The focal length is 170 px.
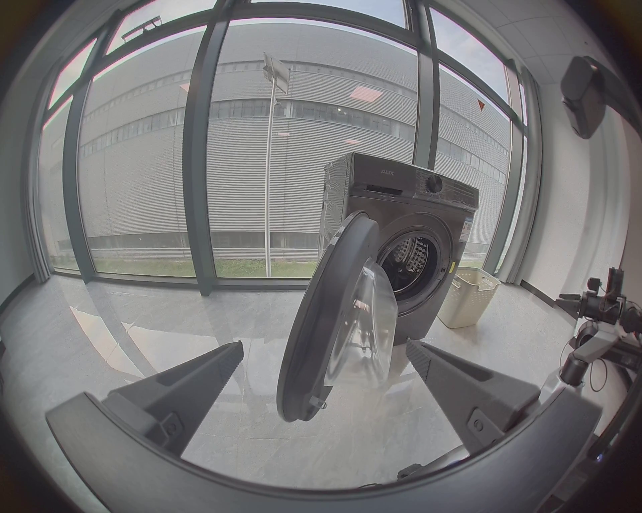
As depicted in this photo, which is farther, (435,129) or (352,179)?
(435,129)

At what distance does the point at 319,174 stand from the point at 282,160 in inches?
9.60

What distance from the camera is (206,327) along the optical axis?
80.3 cm

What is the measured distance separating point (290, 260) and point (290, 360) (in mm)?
1069

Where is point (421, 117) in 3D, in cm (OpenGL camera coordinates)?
(71.1, 97.6, -90.6)

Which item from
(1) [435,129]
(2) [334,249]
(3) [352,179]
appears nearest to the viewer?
(2) [334,249]

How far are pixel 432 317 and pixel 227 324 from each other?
3.556ft

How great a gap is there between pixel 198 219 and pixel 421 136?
155.0 centimetres

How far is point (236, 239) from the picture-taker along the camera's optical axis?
3.588 ft

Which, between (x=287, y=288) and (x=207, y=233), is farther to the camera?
(x=287, y=288)

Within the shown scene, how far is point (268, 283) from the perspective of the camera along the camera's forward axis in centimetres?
119.4

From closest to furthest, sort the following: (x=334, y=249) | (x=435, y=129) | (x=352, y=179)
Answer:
(x=334, y=249)
(x=352, y=179)
(x=435, y=129)

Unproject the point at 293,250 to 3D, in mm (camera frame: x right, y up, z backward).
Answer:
(-184, 42, -1189)

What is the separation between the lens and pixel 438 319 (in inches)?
39.70

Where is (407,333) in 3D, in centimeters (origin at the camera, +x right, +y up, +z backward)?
(44.1, -38.8, -77.3)

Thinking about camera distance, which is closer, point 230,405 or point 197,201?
point 230,405

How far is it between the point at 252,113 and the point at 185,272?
1172mm

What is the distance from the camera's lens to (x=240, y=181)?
3.144ft

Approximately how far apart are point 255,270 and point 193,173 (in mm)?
743

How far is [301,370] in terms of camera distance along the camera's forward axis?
0.572 ft

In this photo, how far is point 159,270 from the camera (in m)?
1.051

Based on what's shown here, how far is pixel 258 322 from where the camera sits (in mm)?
902

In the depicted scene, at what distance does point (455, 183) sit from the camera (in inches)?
19.59
